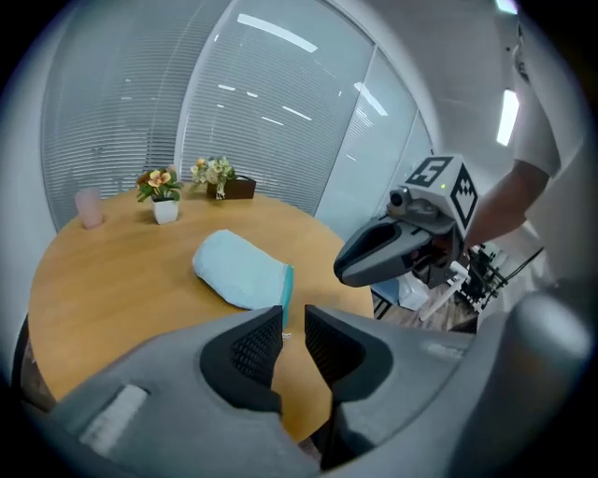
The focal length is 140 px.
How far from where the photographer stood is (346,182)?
4.373ft

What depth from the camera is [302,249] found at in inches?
17.20

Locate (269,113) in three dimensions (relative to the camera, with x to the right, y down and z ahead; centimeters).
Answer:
(-18.1, -78.1, 71.1)

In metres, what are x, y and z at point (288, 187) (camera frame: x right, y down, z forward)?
(-0.080, -0.397, 1.079)

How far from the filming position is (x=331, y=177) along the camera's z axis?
121.7 cm

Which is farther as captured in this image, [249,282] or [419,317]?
[419,317]

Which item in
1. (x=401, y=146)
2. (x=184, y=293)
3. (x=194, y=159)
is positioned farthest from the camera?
(x=401, y=146)

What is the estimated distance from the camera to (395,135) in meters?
1.30

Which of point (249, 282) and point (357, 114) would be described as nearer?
point (249, 282)

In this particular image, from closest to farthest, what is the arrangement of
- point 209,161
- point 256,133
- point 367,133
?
point 209,161, point 256,133, point 367,133

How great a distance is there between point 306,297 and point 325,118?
47.72 inches

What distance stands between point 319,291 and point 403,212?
0.23 meters

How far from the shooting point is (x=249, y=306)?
0.658ft

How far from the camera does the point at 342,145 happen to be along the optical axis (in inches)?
42.40

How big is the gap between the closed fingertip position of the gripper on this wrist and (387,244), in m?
0.10

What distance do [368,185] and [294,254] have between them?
5.101ft

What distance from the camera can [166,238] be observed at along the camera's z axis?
0.904 feet

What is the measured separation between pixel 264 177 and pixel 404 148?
1.95 metres

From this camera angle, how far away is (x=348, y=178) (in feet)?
4.32

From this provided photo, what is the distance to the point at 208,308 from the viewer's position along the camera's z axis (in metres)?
0.19

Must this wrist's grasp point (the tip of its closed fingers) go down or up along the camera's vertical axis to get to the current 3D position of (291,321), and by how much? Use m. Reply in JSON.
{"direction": "down", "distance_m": 0.091}

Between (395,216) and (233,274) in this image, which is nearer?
(395,216)

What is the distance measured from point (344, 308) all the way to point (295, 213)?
55.9 centimetres

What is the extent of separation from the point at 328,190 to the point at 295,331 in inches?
49.95

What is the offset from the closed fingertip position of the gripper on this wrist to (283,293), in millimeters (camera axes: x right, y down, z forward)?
(-34, 47, 129)

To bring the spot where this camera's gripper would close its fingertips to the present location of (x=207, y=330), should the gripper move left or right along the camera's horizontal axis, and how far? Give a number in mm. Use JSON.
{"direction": "left", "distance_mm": 56}

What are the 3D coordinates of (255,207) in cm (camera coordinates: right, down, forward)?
(-20.0, -13.8, 63.6)
